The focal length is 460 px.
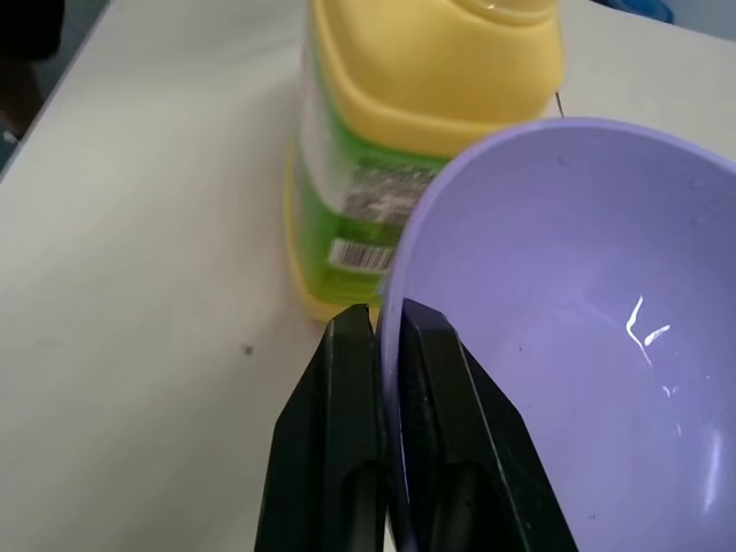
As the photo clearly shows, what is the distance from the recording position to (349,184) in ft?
0.43

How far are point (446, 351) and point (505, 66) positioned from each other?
0.07 meters

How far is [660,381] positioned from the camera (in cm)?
14.1

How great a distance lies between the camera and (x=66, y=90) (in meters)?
0.28

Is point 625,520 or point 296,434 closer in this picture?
point 296,434

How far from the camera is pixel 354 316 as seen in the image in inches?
3.08

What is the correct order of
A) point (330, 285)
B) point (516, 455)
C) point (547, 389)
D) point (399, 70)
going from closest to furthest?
point (516, 455) < point (399, 70) < point (547, 389) < point (330, 285)

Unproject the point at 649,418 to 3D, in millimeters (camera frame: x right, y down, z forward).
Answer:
(88, 44, 138)

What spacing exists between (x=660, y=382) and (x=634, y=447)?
0.02m

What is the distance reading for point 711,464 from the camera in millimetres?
134

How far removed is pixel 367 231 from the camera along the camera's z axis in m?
0.15

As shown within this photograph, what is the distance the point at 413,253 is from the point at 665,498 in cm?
11.6

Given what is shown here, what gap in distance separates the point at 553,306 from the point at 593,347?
18mm

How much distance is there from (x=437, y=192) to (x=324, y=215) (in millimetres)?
68

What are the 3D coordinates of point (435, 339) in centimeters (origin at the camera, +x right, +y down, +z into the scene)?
(1.2, 1.0, 7.4)

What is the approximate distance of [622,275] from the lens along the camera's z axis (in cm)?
14.3

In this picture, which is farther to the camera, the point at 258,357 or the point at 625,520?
the point at 258,357

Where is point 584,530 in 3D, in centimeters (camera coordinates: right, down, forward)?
(6.3, 7.2, 12.6)

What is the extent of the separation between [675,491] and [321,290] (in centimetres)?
13.8

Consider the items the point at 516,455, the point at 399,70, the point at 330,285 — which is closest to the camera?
the point at 516,455

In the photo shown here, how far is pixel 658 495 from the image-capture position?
132mm

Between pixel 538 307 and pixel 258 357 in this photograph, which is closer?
pixel 538 307

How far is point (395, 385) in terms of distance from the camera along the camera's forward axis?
0.08 m
